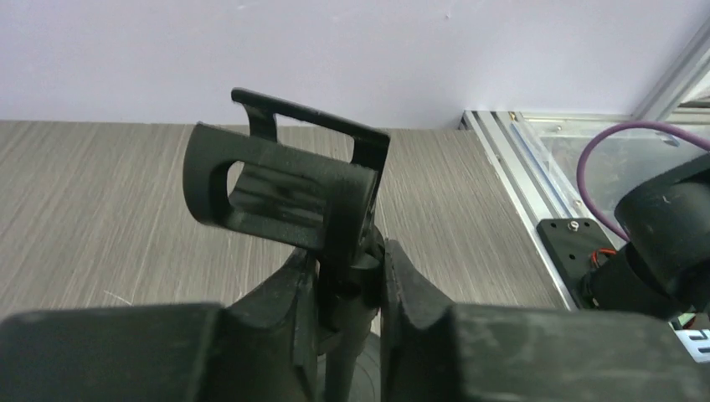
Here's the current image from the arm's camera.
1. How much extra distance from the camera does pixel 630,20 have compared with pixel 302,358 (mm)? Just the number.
368
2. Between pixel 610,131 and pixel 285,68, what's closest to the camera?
pixel 610,131
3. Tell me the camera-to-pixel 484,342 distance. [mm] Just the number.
36
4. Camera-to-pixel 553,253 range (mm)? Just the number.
362
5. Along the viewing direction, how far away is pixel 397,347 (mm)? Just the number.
76
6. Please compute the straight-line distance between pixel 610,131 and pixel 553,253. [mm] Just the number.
126
